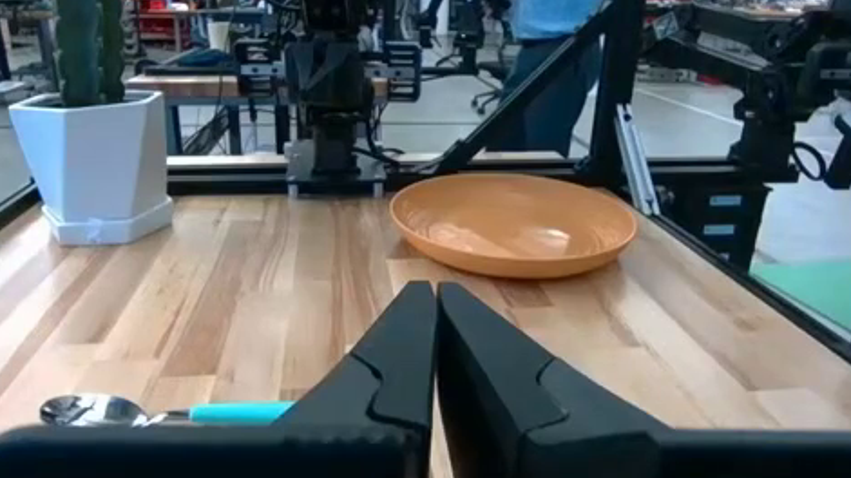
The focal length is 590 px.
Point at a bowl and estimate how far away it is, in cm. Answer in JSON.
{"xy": [500, 223], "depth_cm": 68.3}
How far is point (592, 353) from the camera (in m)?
0.435
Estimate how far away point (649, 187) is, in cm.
72.3
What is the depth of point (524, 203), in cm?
71.1
